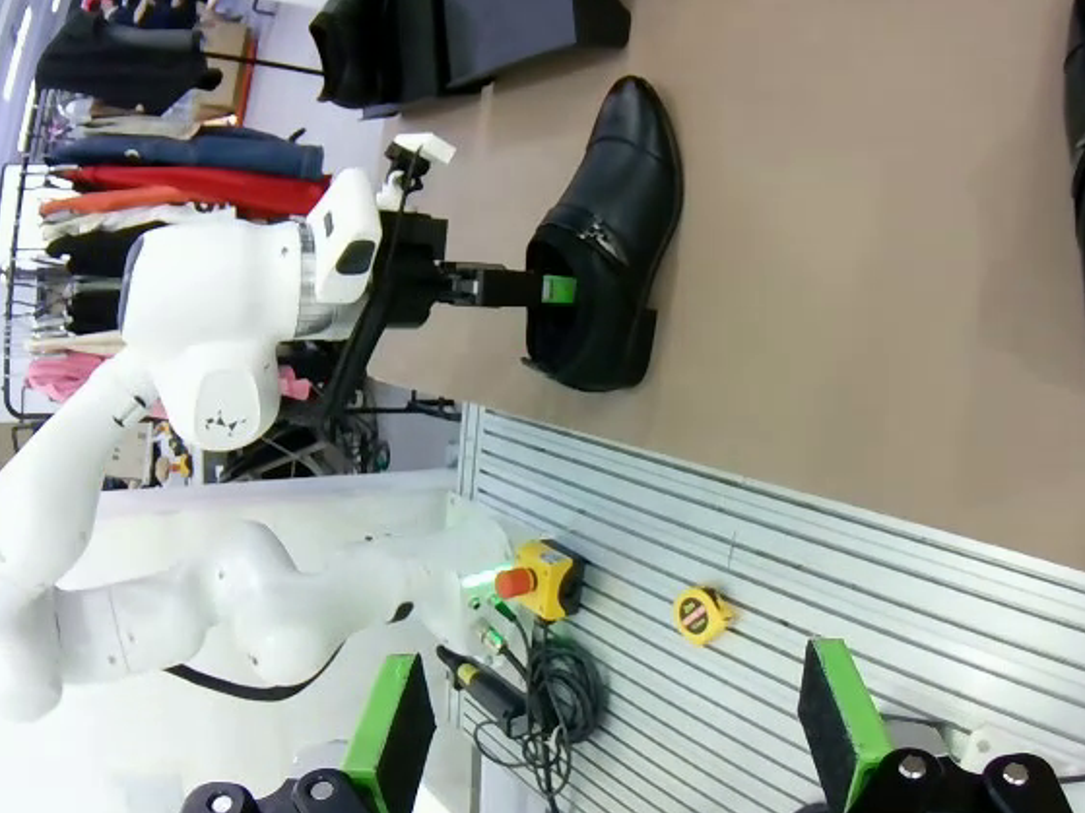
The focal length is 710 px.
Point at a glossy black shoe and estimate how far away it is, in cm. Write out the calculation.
Location: (610, 227)
Endpoints: (544, 220), (666, 245)
Size in pixels = sqrt((666 - 544)^2 + (245 - 220)^2) = 125 px
Actual size: about 10.0 cm
Depth = focal length * actual size / size in pixels = 710 * 10.0 / 125 = 56.8 cm
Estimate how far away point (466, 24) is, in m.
0.644
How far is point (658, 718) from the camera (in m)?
0.804
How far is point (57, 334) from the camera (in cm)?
137.1
